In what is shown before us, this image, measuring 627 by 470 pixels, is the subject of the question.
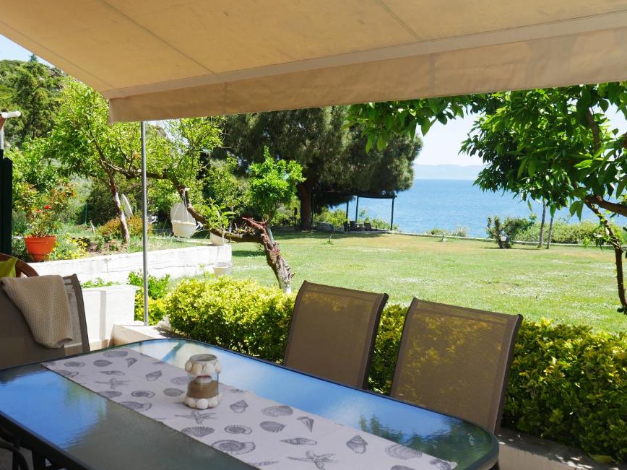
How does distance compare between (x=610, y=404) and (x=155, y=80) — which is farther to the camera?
(x=155, y=80)

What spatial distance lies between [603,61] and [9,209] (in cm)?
491

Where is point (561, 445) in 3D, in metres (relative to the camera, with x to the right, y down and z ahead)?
(1.23, 1.04, 2.83)

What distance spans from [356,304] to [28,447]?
141 centimetres

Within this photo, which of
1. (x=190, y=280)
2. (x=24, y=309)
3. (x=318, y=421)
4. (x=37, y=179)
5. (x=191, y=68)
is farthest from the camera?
(x=37, y=179)

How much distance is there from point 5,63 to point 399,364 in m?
21.8

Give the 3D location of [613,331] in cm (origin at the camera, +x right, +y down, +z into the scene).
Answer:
(457, 147, 869)

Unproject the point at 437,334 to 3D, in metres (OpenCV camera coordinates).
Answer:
(0.48, 0.39, 2.22)

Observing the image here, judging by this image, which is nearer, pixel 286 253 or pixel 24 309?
pixel 24 309

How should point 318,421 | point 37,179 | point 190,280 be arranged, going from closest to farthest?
point 318,421, point 190,280, point 37,179

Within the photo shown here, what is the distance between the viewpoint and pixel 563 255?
551 inches

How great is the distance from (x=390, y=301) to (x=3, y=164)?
724 centimetres

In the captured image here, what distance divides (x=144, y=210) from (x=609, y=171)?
3.42m

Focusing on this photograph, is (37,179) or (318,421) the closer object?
(318,421)

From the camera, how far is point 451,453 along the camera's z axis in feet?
5.10

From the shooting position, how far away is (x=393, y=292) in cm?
1161

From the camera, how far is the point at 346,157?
15.8 meters

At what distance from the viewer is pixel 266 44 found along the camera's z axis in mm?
2709

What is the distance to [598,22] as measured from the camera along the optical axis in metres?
1.91

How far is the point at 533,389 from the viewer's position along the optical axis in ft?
9.57

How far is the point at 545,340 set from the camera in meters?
3.07

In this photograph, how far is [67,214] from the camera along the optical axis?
10530 mm

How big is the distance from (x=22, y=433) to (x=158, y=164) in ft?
21.7
